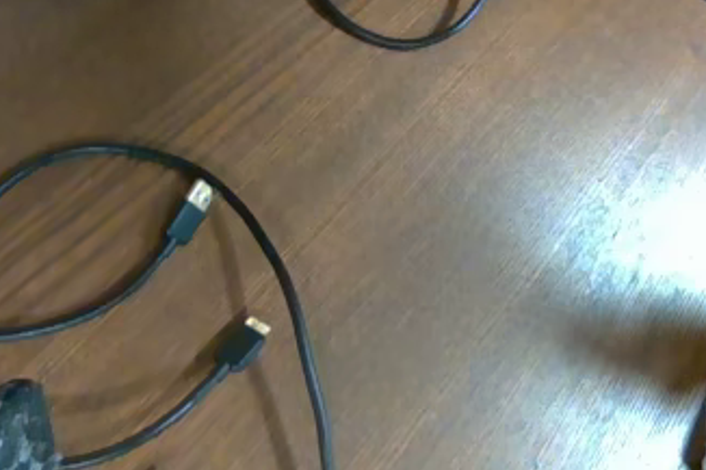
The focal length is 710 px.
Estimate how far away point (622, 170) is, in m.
0.438
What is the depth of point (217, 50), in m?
0.387
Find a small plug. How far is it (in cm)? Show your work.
Pixel: (239, 347)
Endpoints: (223, 365), (264, 324)
Apparent size = √((264 - 223)² + (365 - 324)²) = 58 px
Real size ≈ 2.7 cm
Distance = focal length · real size / apparent size = 710 · 2.7 / 58 = 33.1 cm
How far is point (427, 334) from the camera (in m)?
0.368
